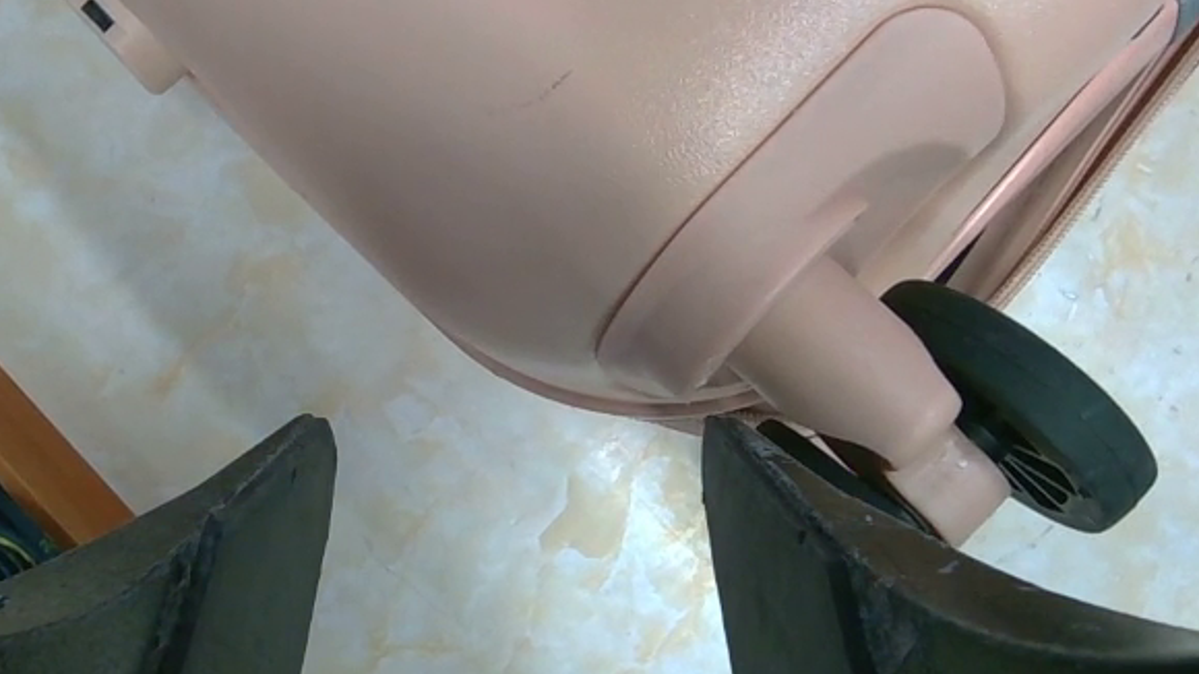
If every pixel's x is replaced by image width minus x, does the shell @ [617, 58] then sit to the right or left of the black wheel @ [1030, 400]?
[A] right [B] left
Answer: A
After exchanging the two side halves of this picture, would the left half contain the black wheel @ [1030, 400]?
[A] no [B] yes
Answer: B
